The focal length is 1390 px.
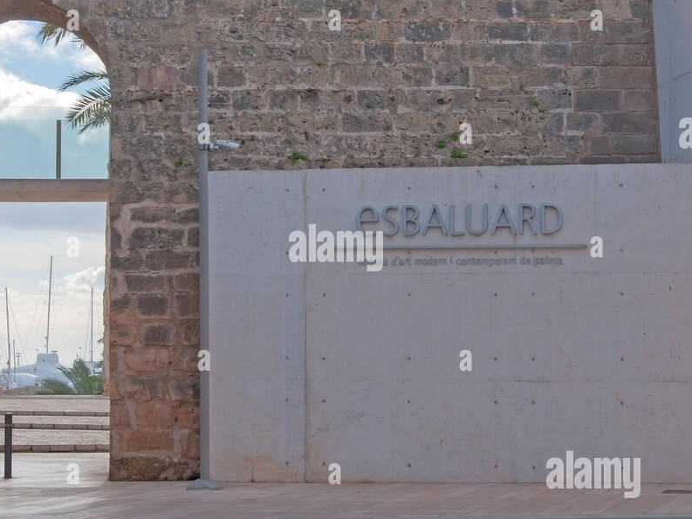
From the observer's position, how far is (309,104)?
1433 cm

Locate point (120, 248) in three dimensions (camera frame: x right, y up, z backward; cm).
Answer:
(-229, 12, -1416)

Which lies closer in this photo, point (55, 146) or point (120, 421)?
point (120, 421)

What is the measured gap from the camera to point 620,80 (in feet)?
47.5

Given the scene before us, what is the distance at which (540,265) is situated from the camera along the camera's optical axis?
13.5 metres

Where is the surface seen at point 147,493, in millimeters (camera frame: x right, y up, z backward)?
(-1828, -2157, -12781)

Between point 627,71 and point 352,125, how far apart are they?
2.91m

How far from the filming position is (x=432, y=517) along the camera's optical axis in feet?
35.0

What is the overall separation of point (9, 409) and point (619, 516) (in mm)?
17423

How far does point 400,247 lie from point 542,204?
1426mm

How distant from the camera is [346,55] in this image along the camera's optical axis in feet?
47.2

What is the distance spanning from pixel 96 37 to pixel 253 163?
206cm

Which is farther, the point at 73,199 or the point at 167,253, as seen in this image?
the point at 73,199

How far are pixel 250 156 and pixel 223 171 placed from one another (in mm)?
491

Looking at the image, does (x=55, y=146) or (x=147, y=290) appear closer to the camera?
(x=147, y=290)

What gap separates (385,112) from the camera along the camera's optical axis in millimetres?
14358

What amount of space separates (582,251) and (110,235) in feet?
15.8

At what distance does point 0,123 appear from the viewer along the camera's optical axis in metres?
19.4

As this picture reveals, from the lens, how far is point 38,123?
770 inches

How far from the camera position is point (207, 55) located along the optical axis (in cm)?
1398

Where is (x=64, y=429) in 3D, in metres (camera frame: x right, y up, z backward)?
(-4.47, -2.70, -21.98)
